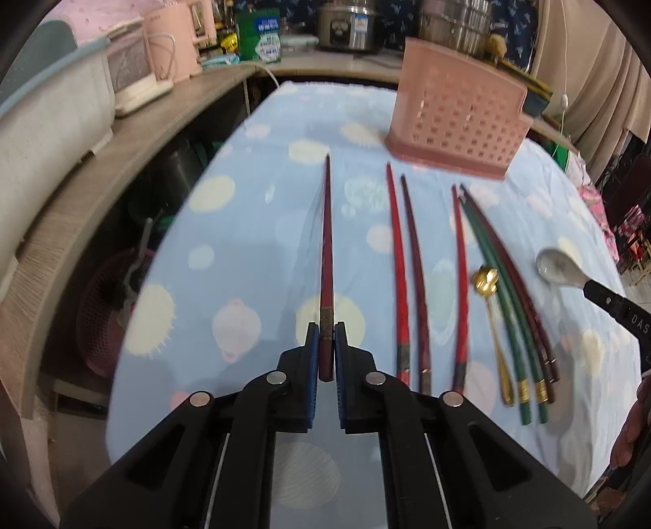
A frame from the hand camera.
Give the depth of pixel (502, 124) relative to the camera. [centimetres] ~20.9 centimetres.
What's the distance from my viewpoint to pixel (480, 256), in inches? ~8.0 inches.
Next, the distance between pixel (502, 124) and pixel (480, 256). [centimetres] ~17.3 centimetres.
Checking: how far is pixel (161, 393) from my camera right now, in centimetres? ~12.8 centimetres.
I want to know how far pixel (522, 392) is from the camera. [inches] ~5.1 inches.
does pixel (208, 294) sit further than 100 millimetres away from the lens Yes.
